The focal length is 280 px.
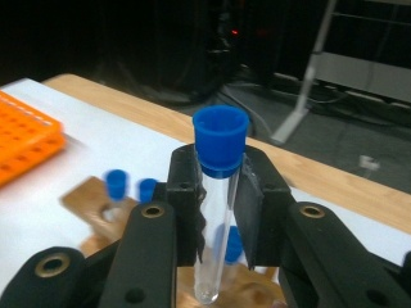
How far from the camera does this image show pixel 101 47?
1.557 m

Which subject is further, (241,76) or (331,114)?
(241,76)

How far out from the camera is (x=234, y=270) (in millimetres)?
182

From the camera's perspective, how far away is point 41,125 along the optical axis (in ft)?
1.205

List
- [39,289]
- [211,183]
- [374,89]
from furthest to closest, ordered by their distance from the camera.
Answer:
[374,89]
[211,183]
[39,289]

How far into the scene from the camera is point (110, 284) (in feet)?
0.152

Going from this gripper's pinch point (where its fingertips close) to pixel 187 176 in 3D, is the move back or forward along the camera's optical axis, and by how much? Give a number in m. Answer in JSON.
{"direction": "back", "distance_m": 0.036}

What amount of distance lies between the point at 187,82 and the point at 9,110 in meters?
1.316

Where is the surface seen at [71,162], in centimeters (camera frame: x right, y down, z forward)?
(-18.8, 1.2, 38.0)

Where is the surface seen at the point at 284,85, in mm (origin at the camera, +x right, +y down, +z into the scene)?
(580, -508, 2098)

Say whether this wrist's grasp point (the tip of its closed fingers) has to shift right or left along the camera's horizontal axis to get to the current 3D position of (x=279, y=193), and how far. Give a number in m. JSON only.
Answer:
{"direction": "right", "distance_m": 0.017}

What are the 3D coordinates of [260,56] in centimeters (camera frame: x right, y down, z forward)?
(34.3, -61.3, 178.6)

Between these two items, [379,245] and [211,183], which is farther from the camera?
[379,245]

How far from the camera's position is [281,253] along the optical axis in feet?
0.255

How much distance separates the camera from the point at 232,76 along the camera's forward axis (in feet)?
6.939

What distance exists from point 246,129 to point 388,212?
384 millimetres

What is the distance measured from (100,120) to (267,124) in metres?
1.329

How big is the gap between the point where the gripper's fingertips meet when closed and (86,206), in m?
0.145

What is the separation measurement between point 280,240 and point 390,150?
1.718 metres

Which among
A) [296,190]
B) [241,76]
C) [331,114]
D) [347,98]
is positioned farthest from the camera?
[241,76]

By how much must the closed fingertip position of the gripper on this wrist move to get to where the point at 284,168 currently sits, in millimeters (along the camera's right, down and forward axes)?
(116, 16, 313)

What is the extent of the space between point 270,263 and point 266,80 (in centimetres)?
170.5

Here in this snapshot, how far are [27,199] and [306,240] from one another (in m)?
0.355

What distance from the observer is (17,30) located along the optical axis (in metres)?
1.111

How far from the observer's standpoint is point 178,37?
4.837ft

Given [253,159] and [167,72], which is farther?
[167,72]

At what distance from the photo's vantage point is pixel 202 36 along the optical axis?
4.845 ft
